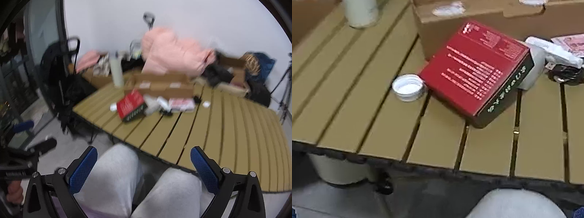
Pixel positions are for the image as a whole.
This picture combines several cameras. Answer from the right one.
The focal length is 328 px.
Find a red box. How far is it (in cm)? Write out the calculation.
Position in the image: (478, 69)
Edges: (449, 107), (505, 35)
Size in pixels = sqrt((505 - 449)^2 + (107 - 35)^2) = 91 px
True size ≈ 10.8 cm
Depth = focal length * true size / size in pixels = 328 * 10.8 / 91 = 38.9 cm
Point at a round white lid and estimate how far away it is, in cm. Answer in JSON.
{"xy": [409, 86], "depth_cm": 41.6}
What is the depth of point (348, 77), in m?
0.470
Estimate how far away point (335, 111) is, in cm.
41.9
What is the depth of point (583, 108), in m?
0.374
